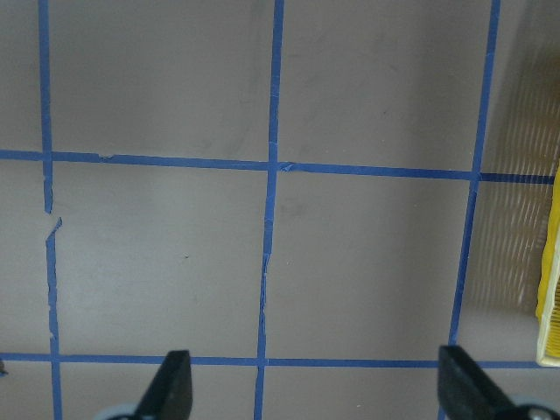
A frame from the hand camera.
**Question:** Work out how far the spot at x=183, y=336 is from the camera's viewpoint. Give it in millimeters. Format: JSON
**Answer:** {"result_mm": 489}

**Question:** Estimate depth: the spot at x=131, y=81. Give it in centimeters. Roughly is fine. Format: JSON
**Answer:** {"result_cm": 43}

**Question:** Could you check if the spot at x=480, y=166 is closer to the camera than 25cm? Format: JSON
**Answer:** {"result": false}

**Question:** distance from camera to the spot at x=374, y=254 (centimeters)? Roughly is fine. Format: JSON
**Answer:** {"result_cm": 48}

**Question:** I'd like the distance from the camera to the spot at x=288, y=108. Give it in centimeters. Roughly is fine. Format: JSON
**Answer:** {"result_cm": 45}

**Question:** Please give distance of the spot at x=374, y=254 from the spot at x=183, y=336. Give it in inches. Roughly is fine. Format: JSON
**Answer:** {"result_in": 10}

